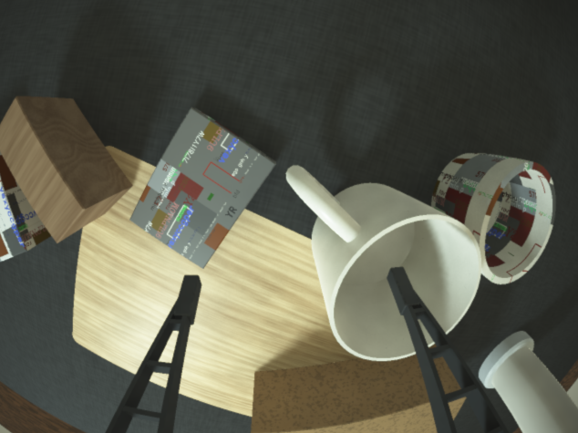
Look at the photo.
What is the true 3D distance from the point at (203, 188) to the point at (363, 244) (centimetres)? 10.4
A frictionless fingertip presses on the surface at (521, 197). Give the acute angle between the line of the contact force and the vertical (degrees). 88
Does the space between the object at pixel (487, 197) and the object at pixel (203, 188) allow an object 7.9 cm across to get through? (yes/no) yes
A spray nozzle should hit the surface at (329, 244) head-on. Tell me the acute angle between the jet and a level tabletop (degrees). 1
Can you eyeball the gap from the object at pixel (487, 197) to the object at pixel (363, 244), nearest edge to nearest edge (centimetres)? 1.1
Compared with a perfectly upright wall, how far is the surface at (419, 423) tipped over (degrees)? 90
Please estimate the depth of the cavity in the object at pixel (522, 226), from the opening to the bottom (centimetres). 5.5
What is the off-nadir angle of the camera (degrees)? 18
